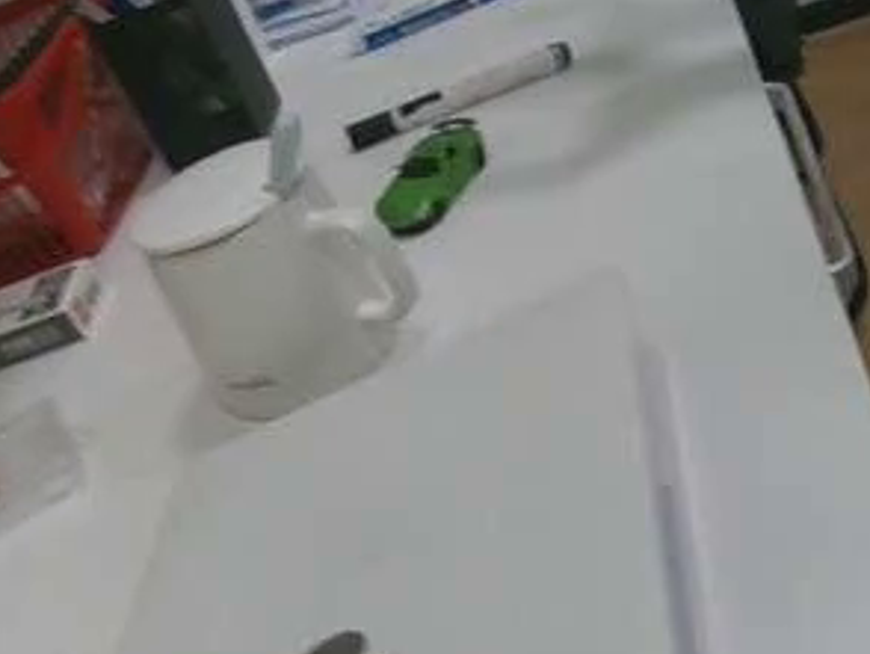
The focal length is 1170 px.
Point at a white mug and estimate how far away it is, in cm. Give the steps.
Location: (288, 291)
Endpoints: (222, 151), (340, 387)
Size in the image = sqrt((340 - 222)**2 + (387 - 151)**2) = 264 px
Actual size ~ 11.8 cm
Distance from the camera = focal length * actual size / size in the image = 1170 * 11.8 / 264 = 52.3 cm
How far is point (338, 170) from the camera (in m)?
0.712
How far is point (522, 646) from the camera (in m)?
0.362
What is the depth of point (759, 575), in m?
0.361
